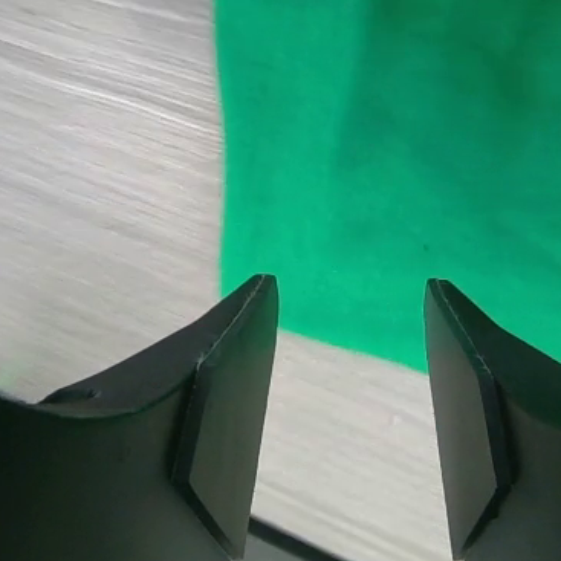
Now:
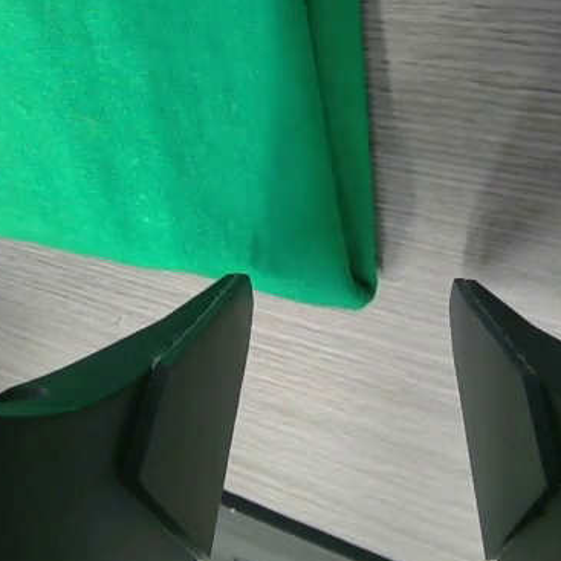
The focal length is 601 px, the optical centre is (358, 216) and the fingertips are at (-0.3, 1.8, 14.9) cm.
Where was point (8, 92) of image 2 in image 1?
[499, 259]
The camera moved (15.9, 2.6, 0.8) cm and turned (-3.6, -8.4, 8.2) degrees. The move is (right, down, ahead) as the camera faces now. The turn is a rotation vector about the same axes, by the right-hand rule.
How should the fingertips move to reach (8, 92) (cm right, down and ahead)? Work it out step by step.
Same point in image 1: (499, 259)
Lens distortion: small
Corrected for the turn = (499, 259) rotated by (3.6, 8.4, -8.2) degrees = (598, 194)
Disparity in x = 598 - 8 = 590 px
Pixels from centre = 598 - 358 = 240 px
Depth = (focal length * move right - pixels from centre * move ahead) / disparity = (601 * 15.9 - 240 * 0.8) / 590 = (9555.9 - 192) / 590 = 9363.9 / 590 = 15.9 cm
Right of the camera = (x - centre x) * depth / focal length = (8 - 358) * 15.9 / 601 = -9.3 cm
Down from the camera = (y - centre y) * depth / focal length = (92 - 216) * 15.9 / 601 = -3.3 cm
From the fingertips = (right, down, depth) - fingertips = (-9.3, -3.3, 15.9) - (-0.3, 1.8, 14.9) = (-9.0, -5.1, 1.0) cm
Between the fingers? no
